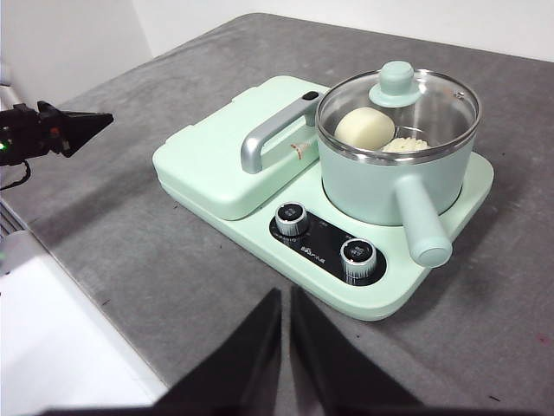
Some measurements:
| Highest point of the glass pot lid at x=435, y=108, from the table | 18.4 cm |
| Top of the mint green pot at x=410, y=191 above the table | 18.2 cm |
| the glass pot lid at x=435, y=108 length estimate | 15.5 cm |
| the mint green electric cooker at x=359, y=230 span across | 23.4 cm |
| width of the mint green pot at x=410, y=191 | 14.4 cm |
